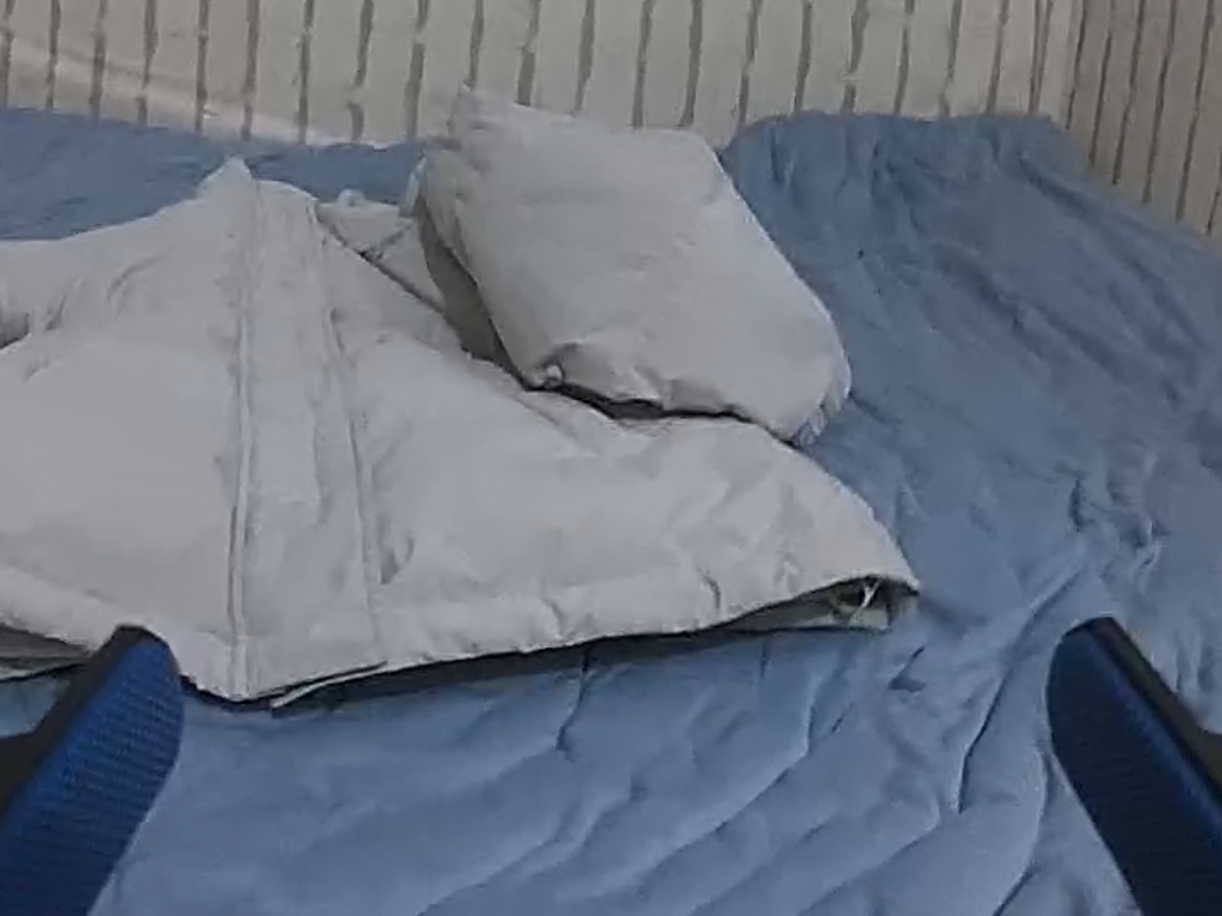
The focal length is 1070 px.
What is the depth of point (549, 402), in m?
0.644
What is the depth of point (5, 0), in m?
1.454
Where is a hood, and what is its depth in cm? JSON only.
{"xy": [634, 289], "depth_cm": 64.9}
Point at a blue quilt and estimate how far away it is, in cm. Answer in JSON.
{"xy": [1120, 493], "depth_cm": 66.3}
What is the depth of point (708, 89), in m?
1.616
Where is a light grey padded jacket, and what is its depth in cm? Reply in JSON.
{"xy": [334, 460], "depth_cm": 53.0}
